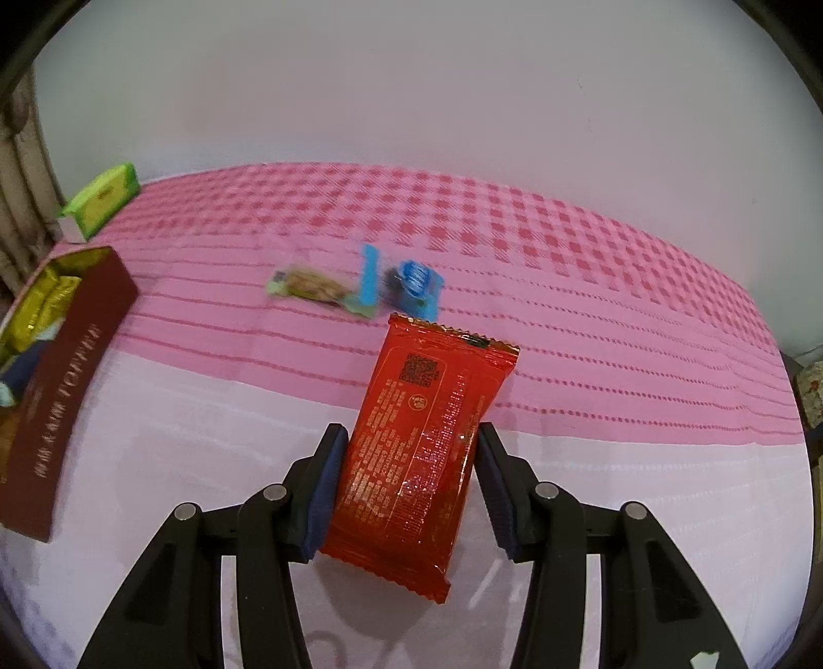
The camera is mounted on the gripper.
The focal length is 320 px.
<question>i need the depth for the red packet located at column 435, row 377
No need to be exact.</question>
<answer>Estimated at 12 centimetres.</answer>
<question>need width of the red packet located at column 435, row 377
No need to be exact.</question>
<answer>Somewhere near 4 centimetres.</answer>
